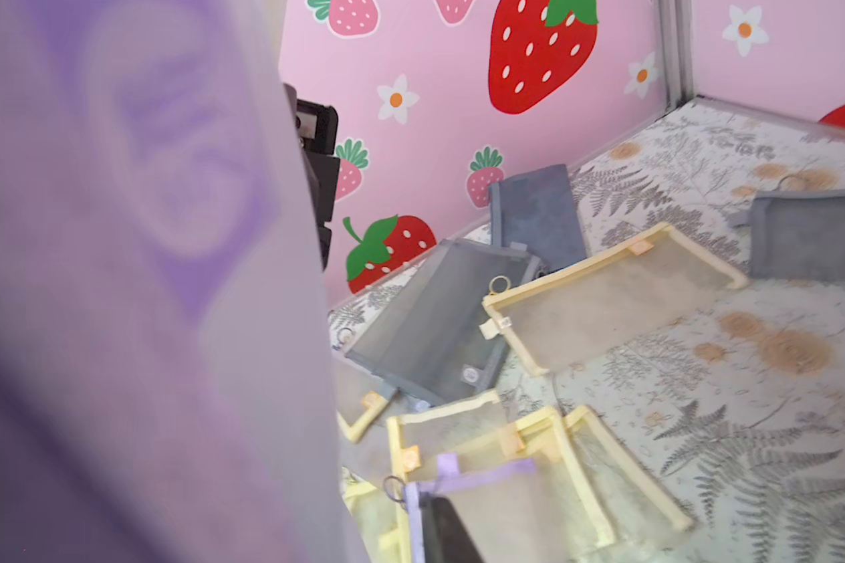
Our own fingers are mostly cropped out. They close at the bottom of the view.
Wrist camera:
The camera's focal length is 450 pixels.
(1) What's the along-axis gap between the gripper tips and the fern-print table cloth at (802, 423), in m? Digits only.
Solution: 0.19
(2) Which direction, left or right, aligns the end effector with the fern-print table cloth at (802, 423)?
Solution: right
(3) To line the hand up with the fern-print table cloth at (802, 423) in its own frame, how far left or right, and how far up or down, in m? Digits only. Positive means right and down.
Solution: 0.33, 0.16
